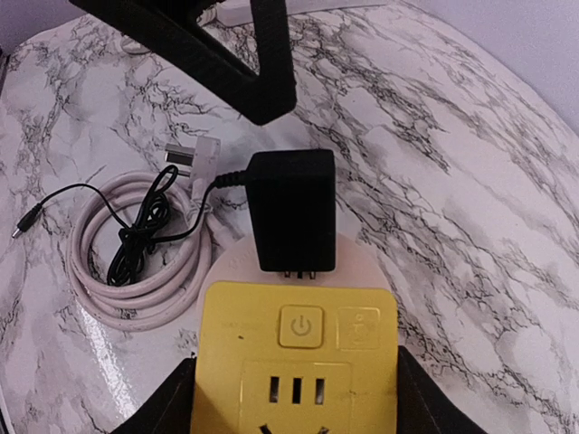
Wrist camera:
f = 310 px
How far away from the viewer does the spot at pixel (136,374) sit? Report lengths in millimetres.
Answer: About 149 mm
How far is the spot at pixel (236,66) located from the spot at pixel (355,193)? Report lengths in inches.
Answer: About 6.1 in
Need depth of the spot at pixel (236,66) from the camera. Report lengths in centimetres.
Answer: About 8.7 cm
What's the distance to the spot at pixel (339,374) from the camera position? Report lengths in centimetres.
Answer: About 7.9 cm
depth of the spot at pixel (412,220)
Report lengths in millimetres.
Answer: About 214 mm
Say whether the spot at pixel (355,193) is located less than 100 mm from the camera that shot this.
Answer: No
